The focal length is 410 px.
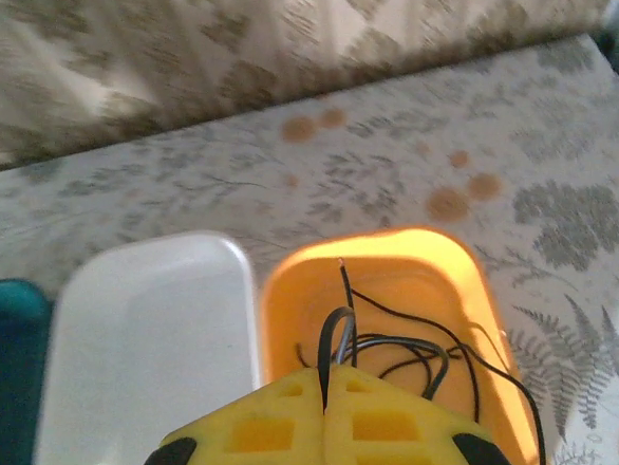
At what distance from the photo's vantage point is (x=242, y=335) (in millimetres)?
361

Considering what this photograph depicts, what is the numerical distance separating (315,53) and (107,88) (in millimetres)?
225

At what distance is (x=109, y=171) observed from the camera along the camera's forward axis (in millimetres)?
474

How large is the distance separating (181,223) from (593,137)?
419 mm

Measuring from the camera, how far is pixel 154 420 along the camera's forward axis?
0.342 m

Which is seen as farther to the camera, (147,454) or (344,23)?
(344,23)

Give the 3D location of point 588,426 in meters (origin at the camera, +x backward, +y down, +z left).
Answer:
(-0.293, 0.142, -0.204)

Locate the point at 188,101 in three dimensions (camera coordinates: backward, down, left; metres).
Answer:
(-0.474, -0.149, 0.138)

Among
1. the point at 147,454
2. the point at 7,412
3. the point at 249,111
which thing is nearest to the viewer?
the point at 147,454

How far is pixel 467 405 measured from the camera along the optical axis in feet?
1.013

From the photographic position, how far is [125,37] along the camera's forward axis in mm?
393

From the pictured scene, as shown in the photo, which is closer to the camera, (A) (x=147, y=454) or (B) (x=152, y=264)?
(A) (x=147, y=454)

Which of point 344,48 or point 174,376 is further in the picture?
point 344,48

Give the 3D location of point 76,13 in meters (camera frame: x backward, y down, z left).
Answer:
(-0.367, -0.195, 0.207)

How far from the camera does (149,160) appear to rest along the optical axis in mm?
472

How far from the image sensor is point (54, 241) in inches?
17.46

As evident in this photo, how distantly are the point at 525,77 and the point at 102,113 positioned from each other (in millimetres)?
470

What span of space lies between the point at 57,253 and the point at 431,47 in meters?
0.462

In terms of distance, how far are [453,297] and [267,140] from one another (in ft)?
0.839

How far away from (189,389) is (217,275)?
4.00 inches

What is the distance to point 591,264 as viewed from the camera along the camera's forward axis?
13.46 inches

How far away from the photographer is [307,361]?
1.113ft

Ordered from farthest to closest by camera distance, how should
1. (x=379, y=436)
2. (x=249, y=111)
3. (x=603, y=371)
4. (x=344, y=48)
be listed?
(x=249, y=111), (x=344, y=48), (x=603, y=371), (x=379, y=436)
